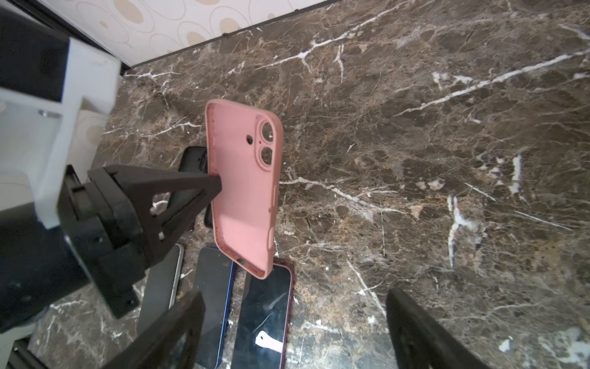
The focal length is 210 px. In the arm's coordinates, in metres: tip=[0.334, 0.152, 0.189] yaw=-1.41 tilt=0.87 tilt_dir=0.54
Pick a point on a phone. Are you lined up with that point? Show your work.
Phone: at (261, 336)
Spot straight below the gripper: (352, 273)
Offset right in the picture ≈ -0.123 m
Offset up in the picture ≈ -0.073 m
Picture right, in the arm's axes = (cos(yaw), sin(yaw)) = (cos(-1.41), sin(-1.41)) = (0.160, -0.987)
Picture up, in the arm's axes = (-sin(yaw), cos(yaw)) = (0.987, 0.160)
Move = offset right · picture right + offset up · picture up = -0.123 · (0.160, -0.987) + (-0.073) · (0.987, 0.160) = (-0.092, 0.110) m
Goal = tip + move = (0.334, 0.152) + (-0.092, 0.110) = (0.242, 0.262) m
Length of the move = √((-0.092)² + 0.110²) = 0.143 m
Lined up (within 0.02 m)? 0.143 ≥ 0.02, so no
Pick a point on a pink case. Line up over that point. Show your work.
Pink case: at (244, 205)
Spot straight below the gripper: (352, 273)
Offset right in the picture ≈ -0.072 m
Offset up in the picture ≈ 0.060 m
Picture right, in the arm's axes = (cos(yaw), sin(yaw)) = (cos(-1.41), sin(-1.41)) = (0.160, -0.987)
Picture up, in the arm's axes = (-sin(yaw), cos(yaw)) = (0.987, 0.160)
Move = offset right · picture right + offset up · picture up = -0.072 · (0.160, -0.987) + 0.060 · (0.987, 0.160) = (0.048, 0.081) m
Goal = tip + move = (0.334, 0.152) + (0.048, 0.081) = (0.382, 0.233) m
Length of the move = √(0.048² + 0.081²) = 0.094 m
Lined up before moving (within 0.02 m)? 0.094 ≥ 0.02, so no
